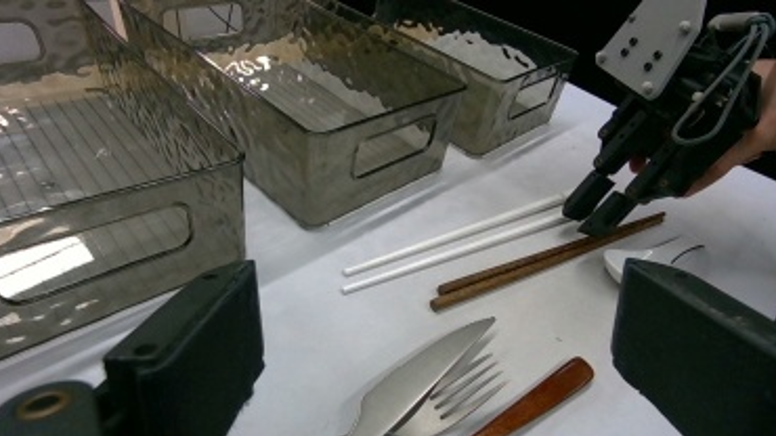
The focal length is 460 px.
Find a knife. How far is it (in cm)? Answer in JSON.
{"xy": [397, 393], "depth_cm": 23.0}
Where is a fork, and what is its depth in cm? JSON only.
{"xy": [454, 401], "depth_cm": 23.8}
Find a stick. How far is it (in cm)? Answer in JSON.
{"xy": [462, 288], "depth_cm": 29.7}
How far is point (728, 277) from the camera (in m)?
0.363
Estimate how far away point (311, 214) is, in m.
0.306
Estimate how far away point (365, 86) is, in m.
0.430
